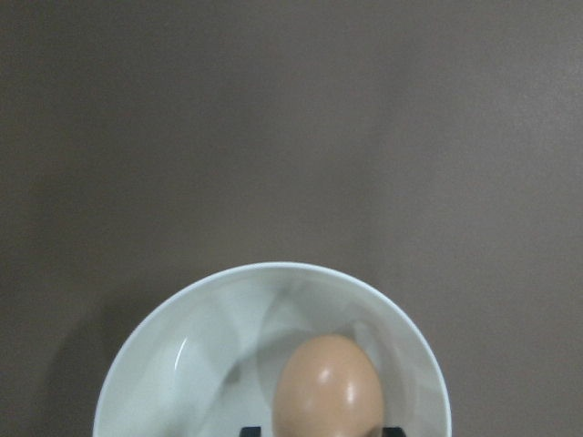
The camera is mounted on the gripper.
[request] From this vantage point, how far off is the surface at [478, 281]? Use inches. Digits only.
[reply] 7.6
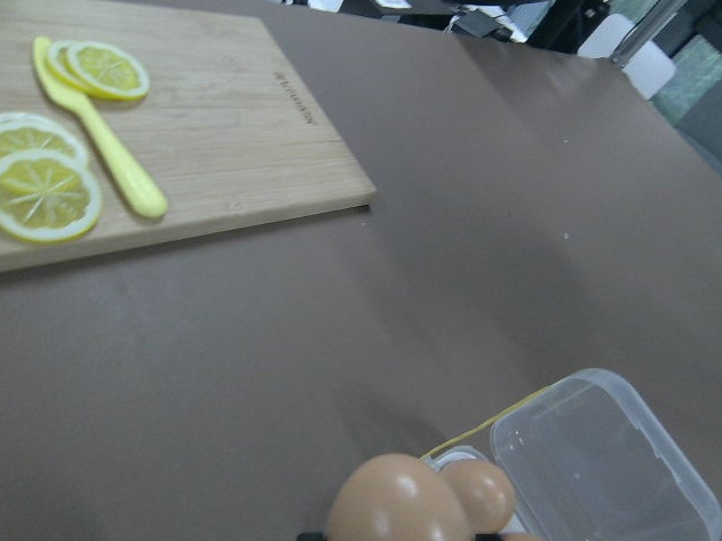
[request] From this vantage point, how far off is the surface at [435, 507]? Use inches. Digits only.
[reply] 5.8
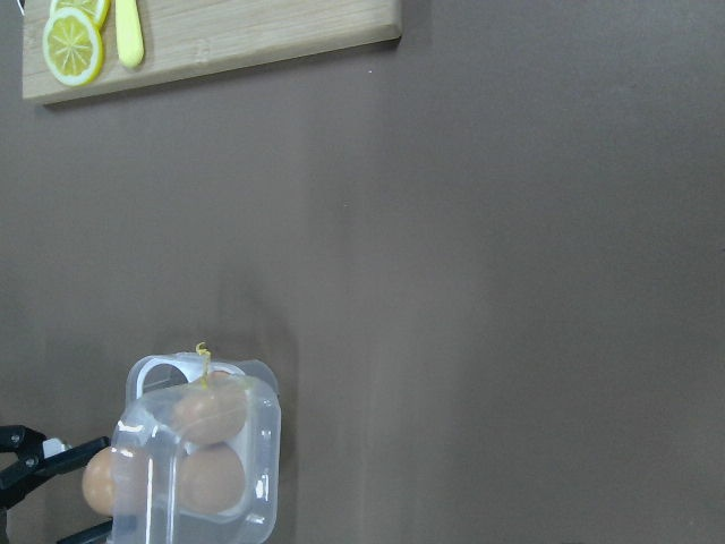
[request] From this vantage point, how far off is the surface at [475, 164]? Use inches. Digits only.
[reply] 12.6
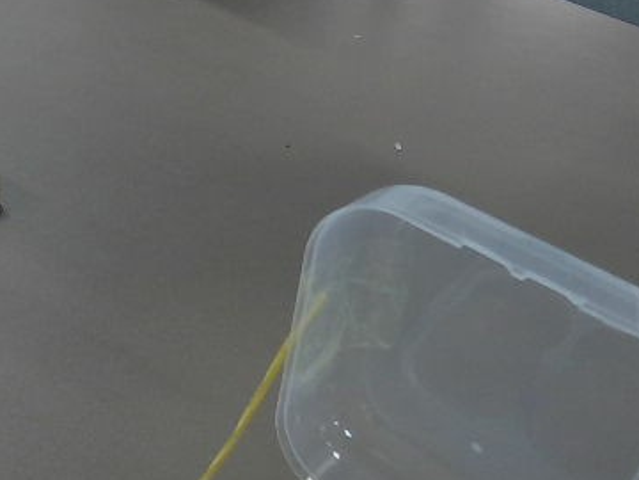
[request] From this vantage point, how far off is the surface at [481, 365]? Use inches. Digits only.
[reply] 7.6
